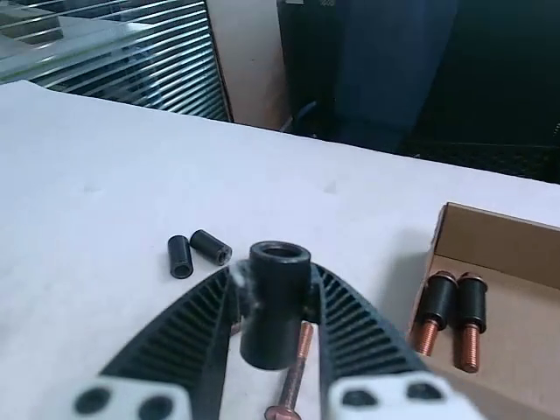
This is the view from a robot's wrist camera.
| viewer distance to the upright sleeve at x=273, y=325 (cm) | 12.0 |
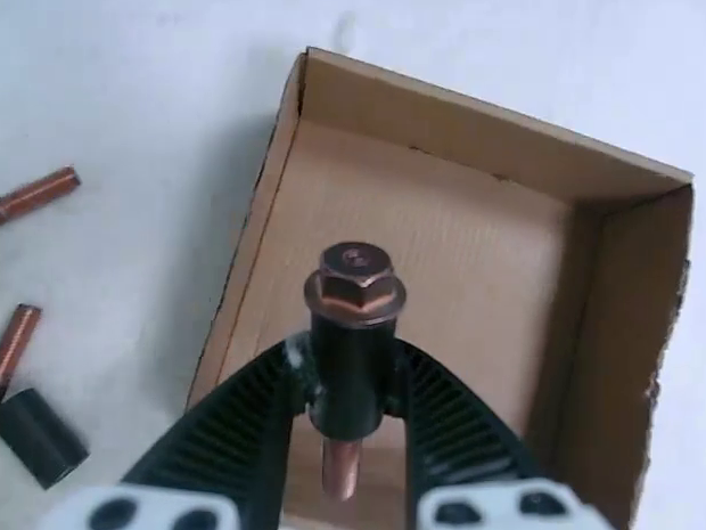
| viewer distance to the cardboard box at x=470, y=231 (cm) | 22.0 |
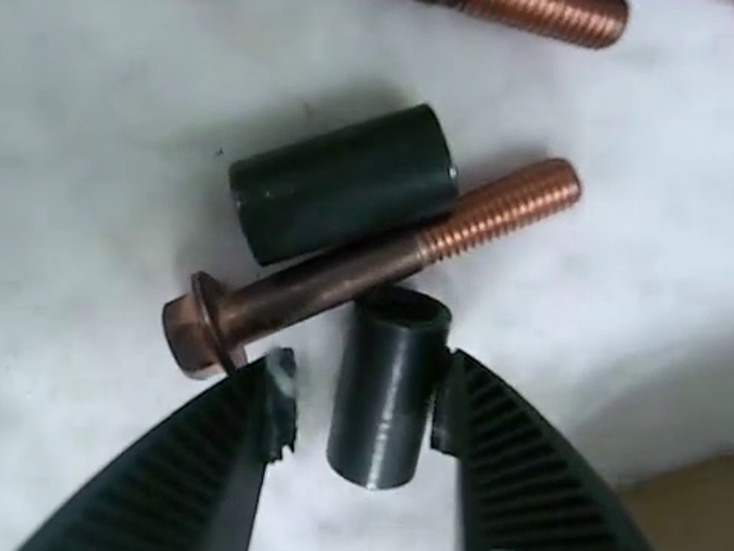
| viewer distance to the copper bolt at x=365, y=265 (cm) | 11.5 |
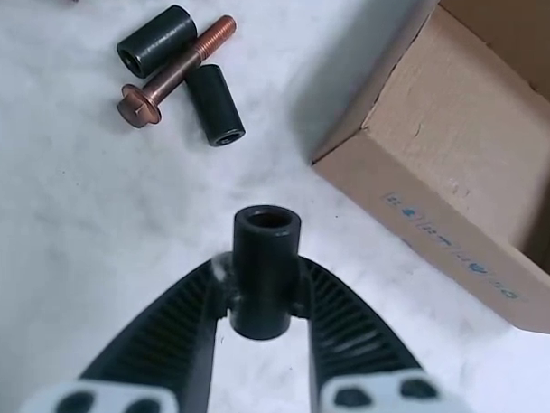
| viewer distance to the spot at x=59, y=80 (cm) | 18.2 |
